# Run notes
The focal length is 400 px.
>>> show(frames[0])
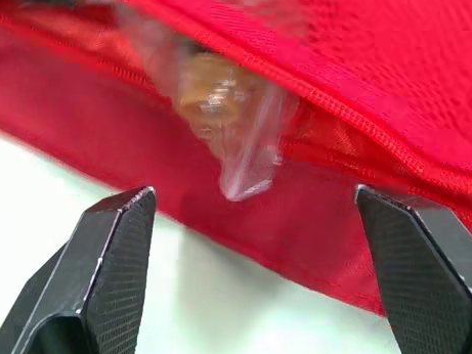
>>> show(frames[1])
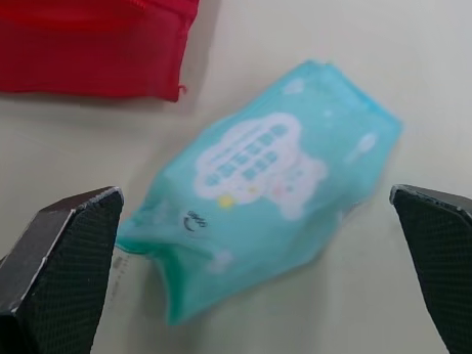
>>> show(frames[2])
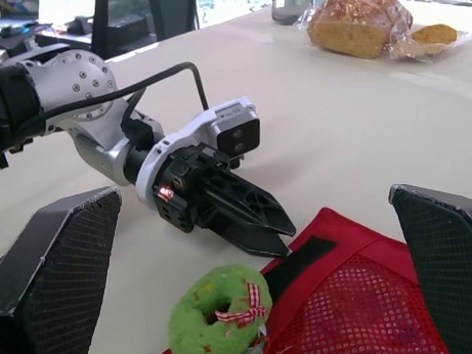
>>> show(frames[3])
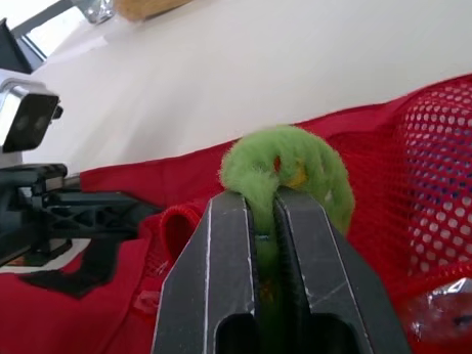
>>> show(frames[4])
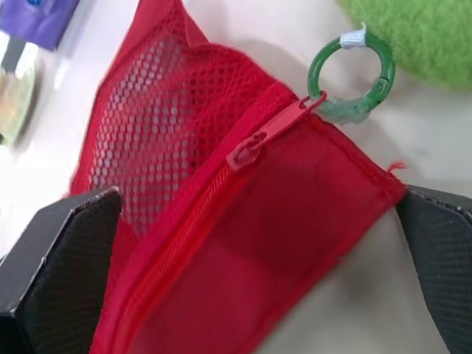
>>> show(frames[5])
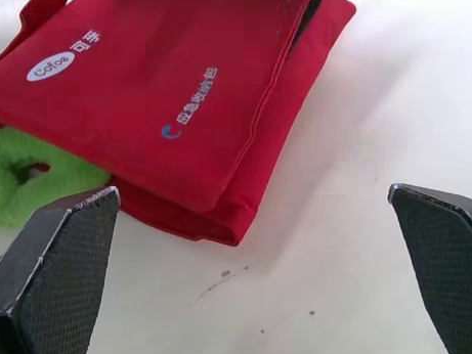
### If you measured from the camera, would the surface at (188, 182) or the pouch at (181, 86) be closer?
The surface at (188, 182)

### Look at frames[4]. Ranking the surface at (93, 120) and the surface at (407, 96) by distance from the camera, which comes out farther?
The surface at (93, 120)

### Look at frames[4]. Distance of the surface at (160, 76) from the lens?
16.5 cm

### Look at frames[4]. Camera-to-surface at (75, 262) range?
7.0 cm

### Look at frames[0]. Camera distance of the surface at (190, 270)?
12.0 cm

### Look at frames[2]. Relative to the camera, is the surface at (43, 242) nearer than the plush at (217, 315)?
Yes

